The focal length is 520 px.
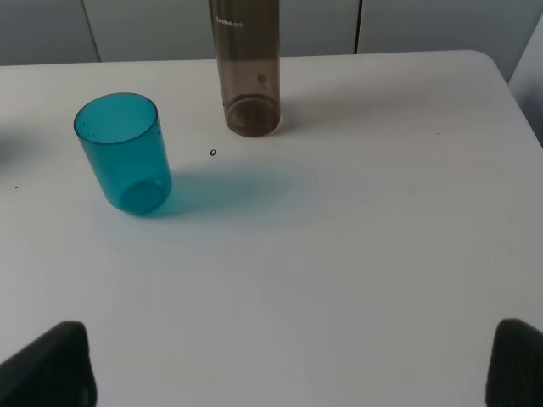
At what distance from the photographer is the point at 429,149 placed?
0.557 metres

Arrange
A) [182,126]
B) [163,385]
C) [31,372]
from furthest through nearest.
1. [182,126]
2. [163,385]
3. [31,372]

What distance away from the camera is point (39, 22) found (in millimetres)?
739

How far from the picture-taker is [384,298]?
434mm

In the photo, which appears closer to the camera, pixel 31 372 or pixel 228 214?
pixel 31 372

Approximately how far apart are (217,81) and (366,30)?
24.9 cm

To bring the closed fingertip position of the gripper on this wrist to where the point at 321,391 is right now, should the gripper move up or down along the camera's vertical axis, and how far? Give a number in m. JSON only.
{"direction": "down", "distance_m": 0.107}

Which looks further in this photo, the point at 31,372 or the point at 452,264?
the point at 452,264

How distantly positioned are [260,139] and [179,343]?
0.250m

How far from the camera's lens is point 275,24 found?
0.487 meters

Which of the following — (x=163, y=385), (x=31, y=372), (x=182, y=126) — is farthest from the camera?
(x=182, y=126)

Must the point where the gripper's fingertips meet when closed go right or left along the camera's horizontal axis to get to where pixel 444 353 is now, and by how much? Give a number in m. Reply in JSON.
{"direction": "right", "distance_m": 0.130}

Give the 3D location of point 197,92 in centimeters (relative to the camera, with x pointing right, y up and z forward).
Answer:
(-9.1, 13.4, 61.9)

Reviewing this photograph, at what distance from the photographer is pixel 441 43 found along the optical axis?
2.516ft

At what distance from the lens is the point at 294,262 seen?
1.504 ft

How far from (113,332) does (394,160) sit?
32.4 centimetres

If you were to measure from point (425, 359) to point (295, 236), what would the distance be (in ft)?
0.499

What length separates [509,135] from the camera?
57.4cm

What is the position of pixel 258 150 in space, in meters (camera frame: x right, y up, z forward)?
(-0.016, 0.059, 0.557)

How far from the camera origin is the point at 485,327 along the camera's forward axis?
16.44 inches

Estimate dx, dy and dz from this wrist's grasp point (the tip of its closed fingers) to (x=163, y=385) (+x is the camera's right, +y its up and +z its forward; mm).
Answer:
(-84, -104, 265)

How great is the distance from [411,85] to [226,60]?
0.250 meters

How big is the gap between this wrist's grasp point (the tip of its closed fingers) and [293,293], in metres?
0.320

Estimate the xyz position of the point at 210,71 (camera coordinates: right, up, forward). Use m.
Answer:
(-0.078, 0.167, 0.648)

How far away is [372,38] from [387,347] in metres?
0.498

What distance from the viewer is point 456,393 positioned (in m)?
0.383

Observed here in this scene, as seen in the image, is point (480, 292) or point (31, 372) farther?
point (480, 292)
